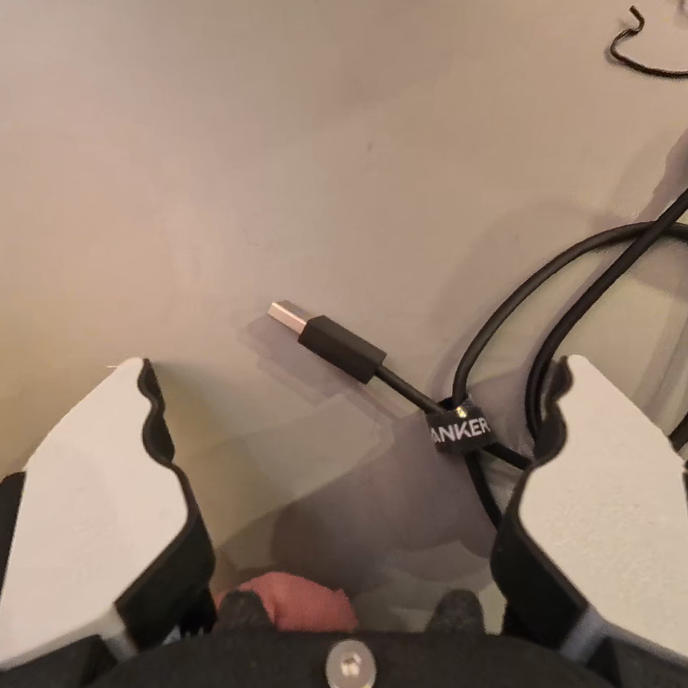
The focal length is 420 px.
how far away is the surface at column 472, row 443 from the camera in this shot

approx. 11.8 centimeters

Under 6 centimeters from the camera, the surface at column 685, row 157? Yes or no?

no

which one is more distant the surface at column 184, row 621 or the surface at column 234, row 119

the surface at column 234, row 119

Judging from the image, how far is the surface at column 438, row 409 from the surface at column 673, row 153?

approx. 11.6 centimeters

